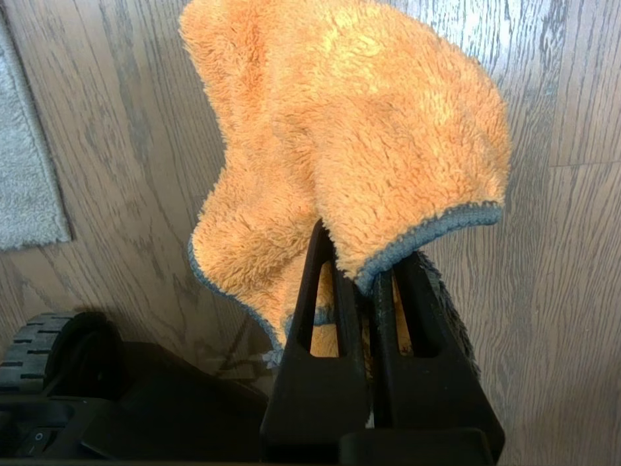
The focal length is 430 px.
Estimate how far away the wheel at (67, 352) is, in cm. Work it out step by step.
Actual size ≈ 12.3 cm
Edges: (5, 355), (118, 350)
Apparent size = √((118 - 5)² + (355 - 350)²) = 113 px
Distance from the camera = focal length · actual size / apparent size = 430 · 12.3 / 113 = 46.8 cm
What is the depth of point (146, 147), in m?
0.453
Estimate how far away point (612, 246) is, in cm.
47.9
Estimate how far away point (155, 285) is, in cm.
51.9
